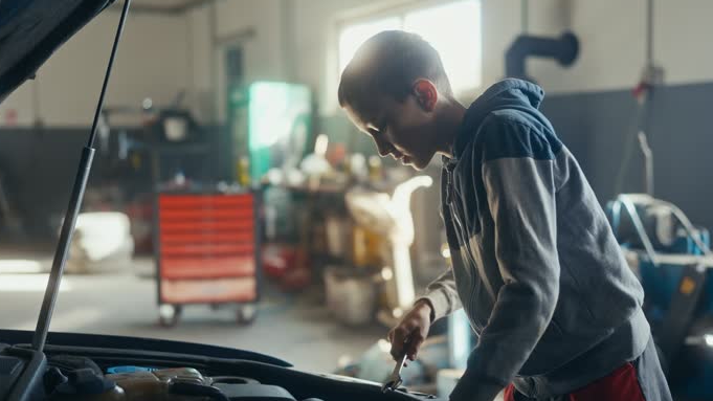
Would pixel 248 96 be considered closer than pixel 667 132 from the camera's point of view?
No

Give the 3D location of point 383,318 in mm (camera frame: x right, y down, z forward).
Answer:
(174, 754, 4638)

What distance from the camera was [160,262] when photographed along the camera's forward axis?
4.80m

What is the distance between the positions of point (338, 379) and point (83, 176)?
0.51 meters

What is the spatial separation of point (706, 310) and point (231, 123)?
584cm

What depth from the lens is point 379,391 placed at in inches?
43.5

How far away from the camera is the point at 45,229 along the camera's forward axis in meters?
9.72

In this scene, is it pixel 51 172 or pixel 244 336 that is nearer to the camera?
pixel 244 336

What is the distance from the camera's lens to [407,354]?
1183 mm

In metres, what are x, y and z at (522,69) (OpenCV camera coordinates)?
(0.99, -0.78, 4.30)

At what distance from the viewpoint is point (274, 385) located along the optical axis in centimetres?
114

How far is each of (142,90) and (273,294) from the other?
532 cm

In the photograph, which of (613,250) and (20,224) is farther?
(20,224)

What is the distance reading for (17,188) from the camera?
31.3 feet

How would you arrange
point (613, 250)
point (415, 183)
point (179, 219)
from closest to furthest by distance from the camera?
point (613, 250) → point (415, 183) → point (179, 219)

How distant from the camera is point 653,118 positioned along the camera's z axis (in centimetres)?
404

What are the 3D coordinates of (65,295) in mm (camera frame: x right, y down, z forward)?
(-2323, 761, 5855)

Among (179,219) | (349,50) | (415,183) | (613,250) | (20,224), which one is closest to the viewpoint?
(613,250)

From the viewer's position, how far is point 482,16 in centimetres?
504

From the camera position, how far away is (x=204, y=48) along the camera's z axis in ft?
32.1

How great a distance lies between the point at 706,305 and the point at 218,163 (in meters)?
7.27

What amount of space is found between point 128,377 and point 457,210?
548mm

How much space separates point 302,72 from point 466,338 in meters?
4.61
